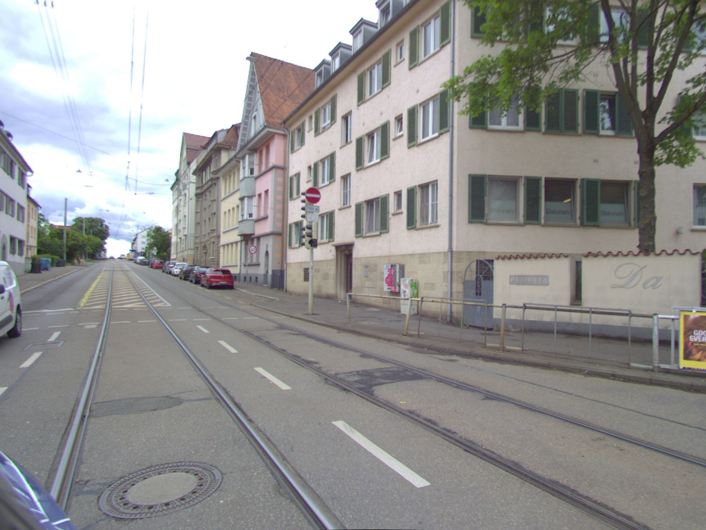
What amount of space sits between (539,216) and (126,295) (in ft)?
75.5

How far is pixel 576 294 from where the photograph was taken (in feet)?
34.7

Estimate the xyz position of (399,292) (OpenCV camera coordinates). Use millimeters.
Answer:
(1718, 988, 16244)

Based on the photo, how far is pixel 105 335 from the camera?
37.6 feet

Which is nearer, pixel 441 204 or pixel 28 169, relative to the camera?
pixel 441 204

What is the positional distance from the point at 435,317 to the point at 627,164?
8039 mm

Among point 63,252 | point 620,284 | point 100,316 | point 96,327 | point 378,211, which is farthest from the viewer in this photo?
point 63,252

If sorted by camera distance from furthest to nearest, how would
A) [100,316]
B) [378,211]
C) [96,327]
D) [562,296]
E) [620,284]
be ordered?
[378,211] → [100,316] → [96,327] → [562,296] → [620,284]

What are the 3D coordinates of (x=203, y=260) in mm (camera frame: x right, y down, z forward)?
(-18961, -538, 57091)

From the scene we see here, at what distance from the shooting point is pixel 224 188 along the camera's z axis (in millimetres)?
45176

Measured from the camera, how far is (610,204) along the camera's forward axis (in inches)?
624

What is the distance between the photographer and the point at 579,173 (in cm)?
1405

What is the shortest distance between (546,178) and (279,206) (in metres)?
20.7

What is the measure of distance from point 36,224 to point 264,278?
173ft

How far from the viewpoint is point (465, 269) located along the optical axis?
13786mm

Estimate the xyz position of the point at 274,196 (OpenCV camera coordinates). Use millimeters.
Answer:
(-5488, -4622, 31083)

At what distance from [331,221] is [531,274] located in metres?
12.4

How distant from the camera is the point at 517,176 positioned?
13.9m

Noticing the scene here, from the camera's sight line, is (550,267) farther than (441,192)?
No

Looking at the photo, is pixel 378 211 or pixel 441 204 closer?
pixel 441 204

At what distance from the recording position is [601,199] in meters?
14.0

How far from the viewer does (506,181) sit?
1406cm

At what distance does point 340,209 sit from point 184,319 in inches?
365
